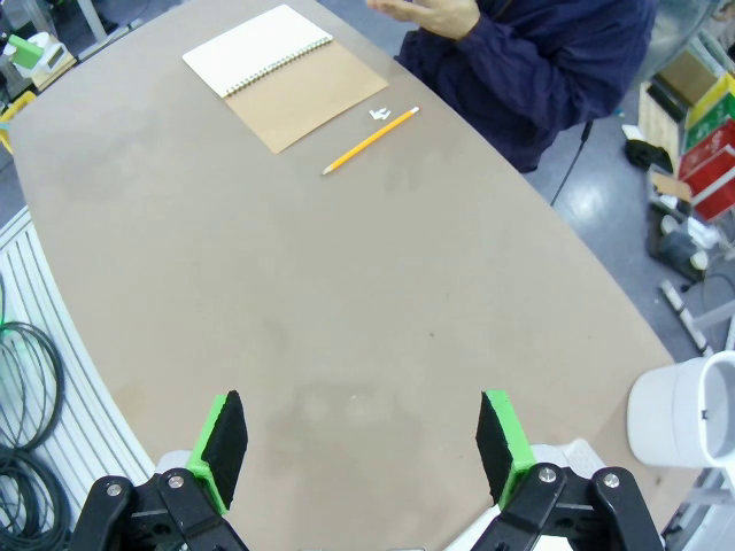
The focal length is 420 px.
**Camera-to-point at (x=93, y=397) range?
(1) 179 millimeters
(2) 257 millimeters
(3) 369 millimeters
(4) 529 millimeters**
(4) 529 millimeters

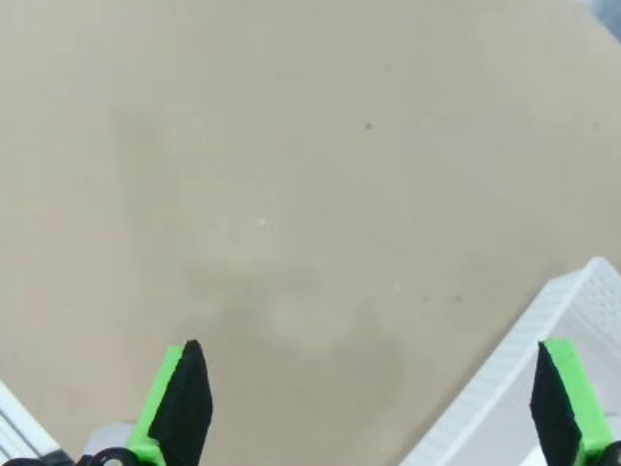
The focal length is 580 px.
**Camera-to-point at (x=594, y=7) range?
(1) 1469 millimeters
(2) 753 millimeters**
(1) 1469 millimeters

